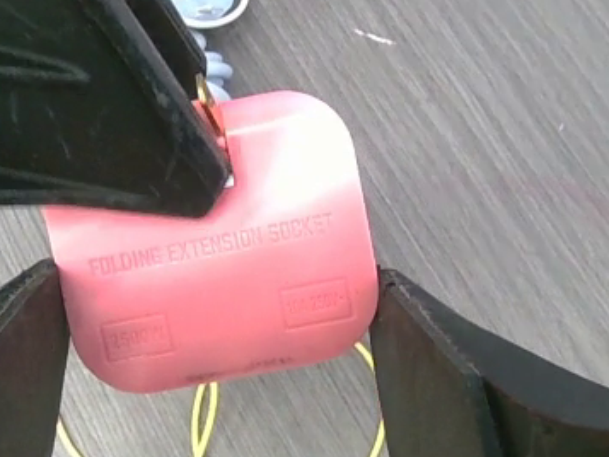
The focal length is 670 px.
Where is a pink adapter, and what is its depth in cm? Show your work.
Position in the image: (261, 287)
Edges: (59, 274), (365, 213)
Apparent span = √((365 − 59)² + (274 − 213)²) = 312 px
True span ≈ 6.3 cm
Distance = focal length × true span ÷ apparent span = 670 × 6.3 ÷ 312 = 13.5 cm
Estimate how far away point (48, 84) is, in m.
0.105
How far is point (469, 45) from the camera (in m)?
0.369
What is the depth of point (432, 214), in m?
0.346
